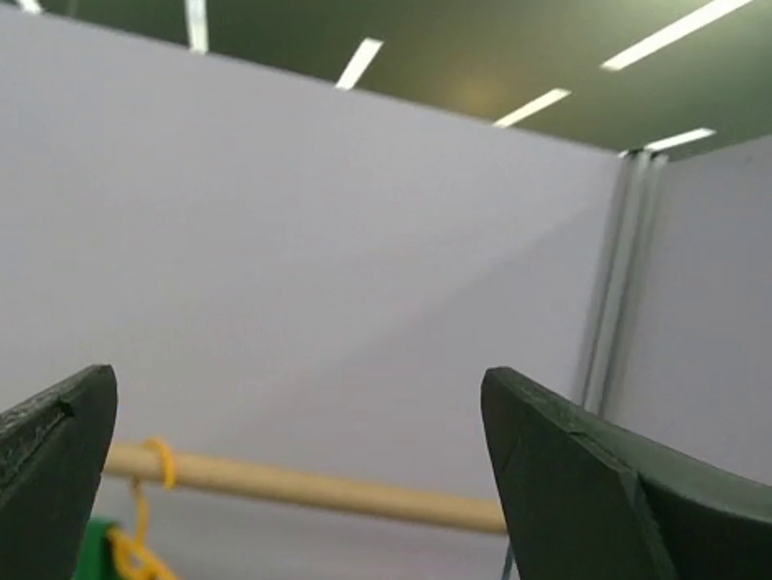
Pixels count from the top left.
how much further does the gripper need to advance to be level with the wooden rack at column 316, row 488 -> approx. 13 centimeters
